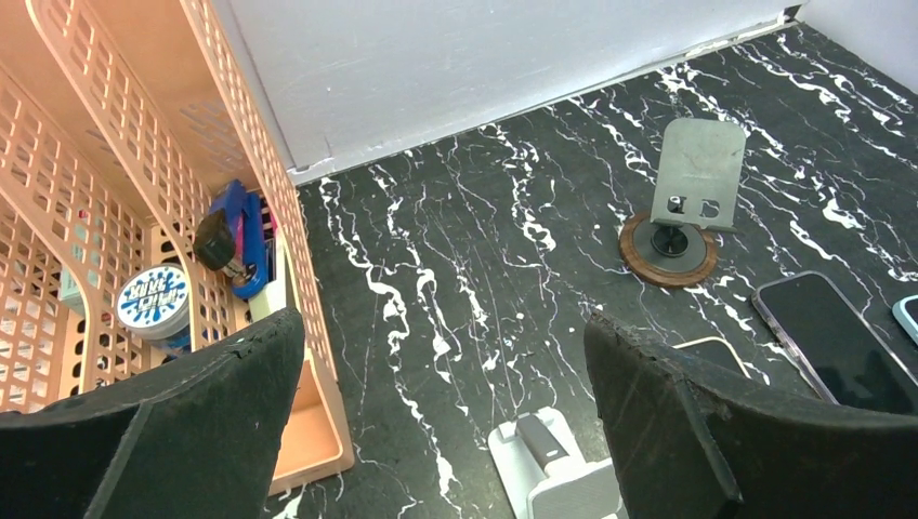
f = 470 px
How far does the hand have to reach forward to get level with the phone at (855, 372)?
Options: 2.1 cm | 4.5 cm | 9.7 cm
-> 9.7 cm
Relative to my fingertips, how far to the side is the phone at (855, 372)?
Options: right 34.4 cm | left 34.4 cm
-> right 34.4 cm
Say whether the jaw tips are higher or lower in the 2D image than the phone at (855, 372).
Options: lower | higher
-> higher
